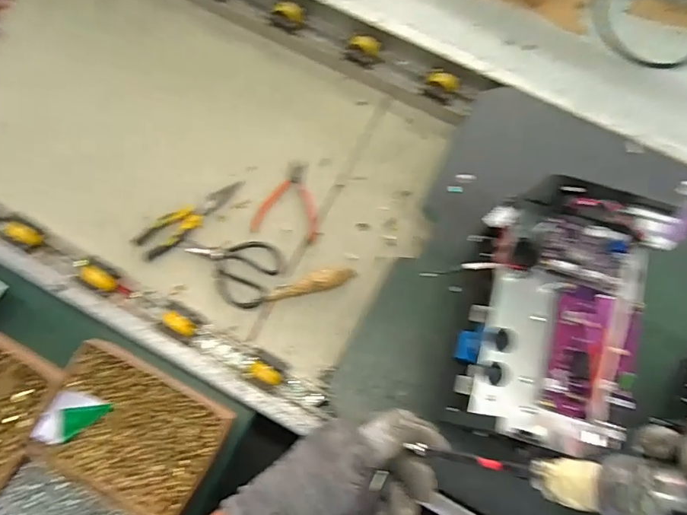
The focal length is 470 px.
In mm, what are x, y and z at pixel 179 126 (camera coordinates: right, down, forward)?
(-310, -245, 857)

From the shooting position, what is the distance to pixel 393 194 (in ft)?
2.593

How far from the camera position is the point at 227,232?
0.753m

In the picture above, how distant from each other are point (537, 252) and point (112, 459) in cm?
55.1

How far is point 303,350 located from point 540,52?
2.070ft

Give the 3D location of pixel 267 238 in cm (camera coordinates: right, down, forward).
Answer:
(-12.6, -3.1, 75.4)

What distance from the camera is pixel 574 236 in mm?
535

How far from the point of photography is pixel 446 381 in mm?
629

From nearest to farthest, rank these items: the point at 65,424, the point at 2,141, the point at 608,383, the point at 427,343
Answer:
the point at 608,383, the point at 65,424, the point at 427,343, the point at 2,141

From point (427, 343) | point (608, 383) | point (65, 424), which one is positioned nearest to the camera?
point (608, 383)

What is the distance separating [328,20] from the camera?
81.9 centimetres

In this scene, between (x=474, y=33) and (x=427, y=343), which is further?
(x=474, y=33)

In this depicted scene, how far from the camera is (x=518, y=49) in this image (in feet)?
2.700

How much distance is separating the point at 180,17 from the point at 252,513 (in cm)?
84.6

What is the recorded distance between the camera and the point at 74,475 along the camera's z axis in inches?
20.59

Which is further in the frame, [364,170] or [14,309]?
[364,170]

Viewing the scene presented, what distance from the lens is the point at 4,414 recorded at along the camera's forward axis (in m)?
0.550

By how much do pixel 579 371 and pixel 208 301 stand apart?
0.499 meters

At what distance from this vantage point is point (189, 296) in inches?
27.88

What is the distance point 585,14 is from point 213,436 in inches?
34.08

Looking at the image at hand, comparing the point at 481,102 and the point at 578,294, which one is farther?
the point at 481,102

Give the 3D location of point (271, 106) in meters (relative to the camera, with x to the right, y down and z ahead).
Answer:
(-0.136, -0.280, 0.869)

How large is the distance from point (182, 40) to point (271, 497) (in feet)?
2.652
